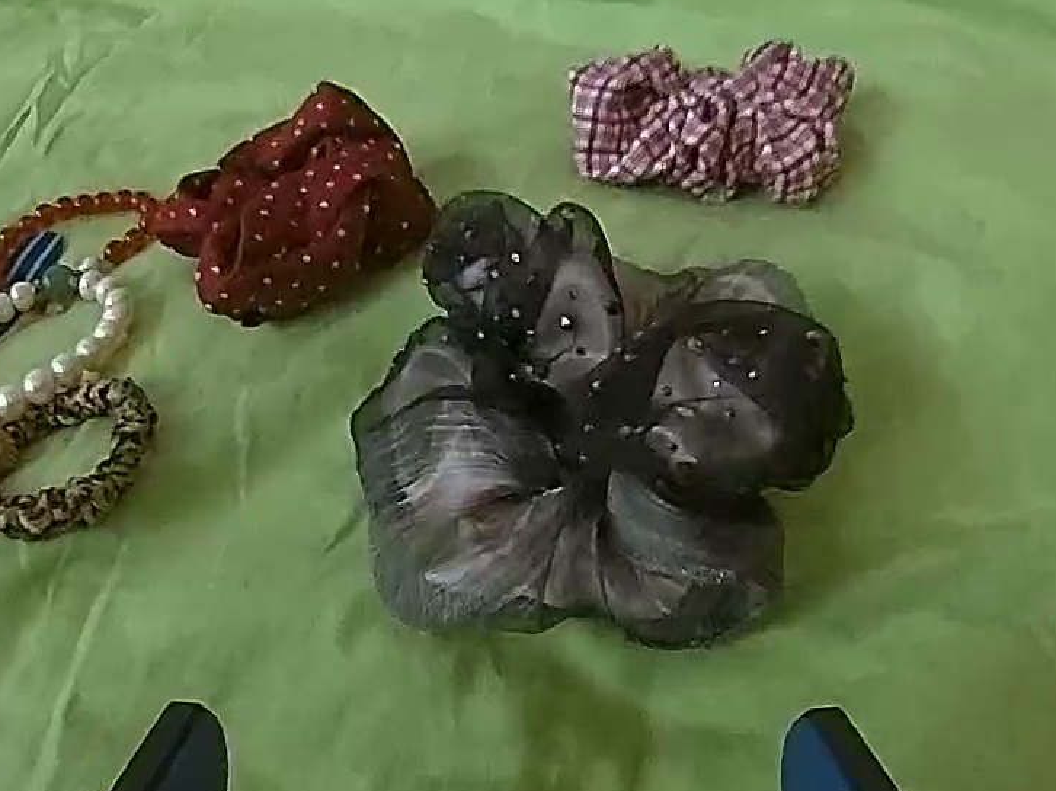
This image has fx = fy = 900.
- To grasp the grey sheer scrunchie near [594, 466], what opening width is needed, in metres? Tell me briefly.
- Roughly 0.078 metres.
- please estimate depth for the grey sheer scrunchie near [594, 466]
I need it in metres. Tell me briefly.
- Maybe 0.158 metres.
